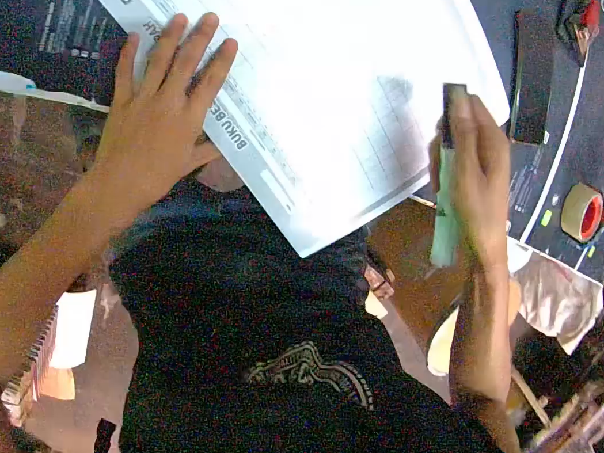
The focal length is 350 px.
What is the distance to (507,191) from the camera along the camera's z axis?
26.0 centimetres

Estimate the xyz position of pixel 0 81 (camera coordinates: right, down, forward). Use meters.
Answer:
(-0.268, -0.138, 0.215)

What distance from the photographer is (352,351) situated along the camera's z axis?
1.226ft

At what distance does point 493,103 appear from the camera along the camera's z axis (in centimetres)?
36.5

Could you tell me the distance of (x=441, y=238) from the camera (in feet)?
1.073

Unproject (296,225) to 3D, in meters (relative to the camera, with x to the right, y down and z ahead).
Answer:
(-0.005, -0.001, 0.366)

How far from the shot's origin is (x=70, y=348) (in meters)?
1.302

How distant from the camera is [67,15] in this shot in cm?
21.3

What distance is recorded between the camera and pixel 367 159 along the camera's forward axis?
347 mm

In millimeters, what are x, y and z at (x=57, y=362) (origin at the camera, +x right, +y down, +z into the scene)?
(-1198, 719, 1373)

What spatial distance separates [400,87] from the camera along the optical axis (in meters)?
0.325

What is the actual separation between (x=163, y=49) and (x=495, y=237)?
1.009 feet

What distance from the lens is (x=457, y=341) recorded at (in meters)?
0.336
